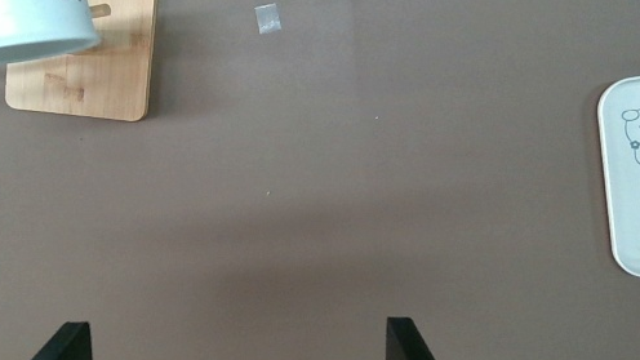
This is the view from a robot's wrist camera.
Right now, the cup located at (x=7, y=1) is 23 cm from the gripper tips.
